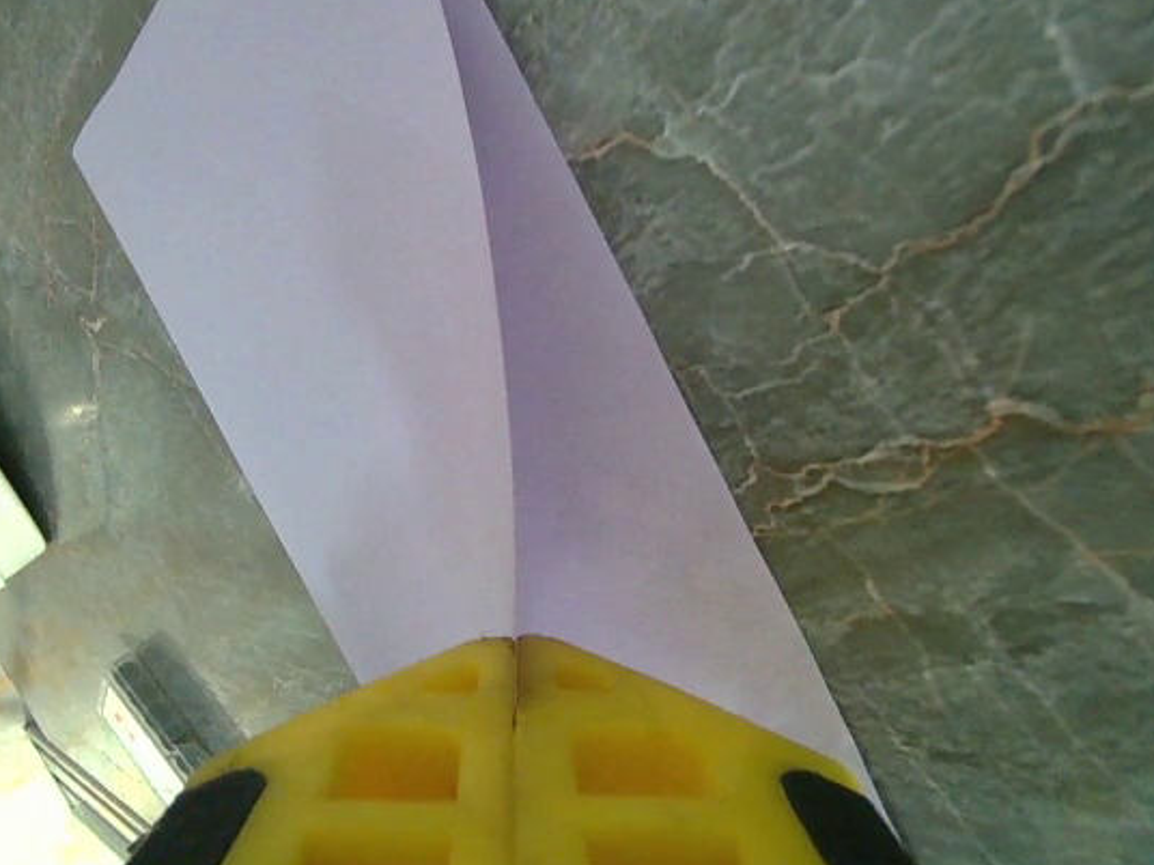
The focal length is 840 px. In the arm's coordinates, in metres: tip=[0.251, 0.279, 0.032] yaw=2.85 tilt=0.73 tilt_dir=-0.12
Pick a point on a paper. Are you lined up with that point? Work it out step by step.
Paper: pixel (395, 229)
Spot straight below the gripper: (601, 605)
Error right in the picture ≈ -0.032 m
Error up in the picture ≈ 0.041 m
Picture right, in the arm's axes = (cos(yaw), sin(yaw)) = (cos(2.85), sin(2.85)) = (-0.958, 0.287)
Picture up, in the arm's axes = (-sin(yaw), cos(yaw)) = (-0.287, -0.958)
Move = error right × picture right + error up × picture up = -0.032 × (-0.958, 0.287) + 0.041 × (-0.287, -0.958) = (0.019, -0.048) m
Goal = tip + move = (0.251, 0.279) + (0.019, -0.048) = (0.270, 0.231) m
Length of the move = √(0.019² + (-0.048)²) = 0.052 m
Lined up (within 0.02 m)? 0.052 ≥ 0.02, so no
